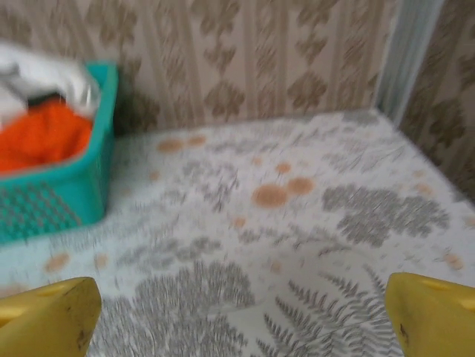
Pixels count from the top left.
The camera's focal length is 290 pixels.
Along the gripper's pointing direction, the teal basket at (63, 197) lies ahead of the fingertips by 6.7 inches.
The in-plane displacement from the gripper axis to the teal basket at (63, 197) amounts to 6.5 inches left and 2.3 inches down.
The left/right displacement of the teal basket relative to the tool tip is 6.5 inches left.
